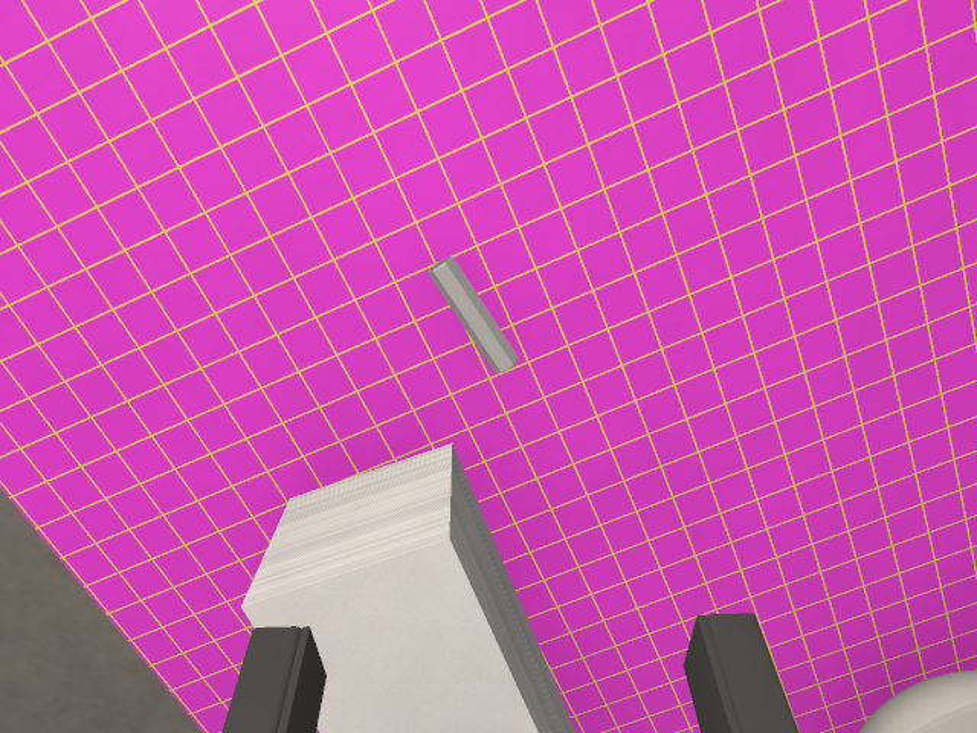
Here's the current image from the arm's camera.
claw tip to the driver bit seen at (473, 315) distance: 8.3 centimetres.
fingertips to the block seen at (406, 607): 3.7 centimetres.
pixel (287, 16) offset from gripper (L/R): Left: 4.9 centimetres.
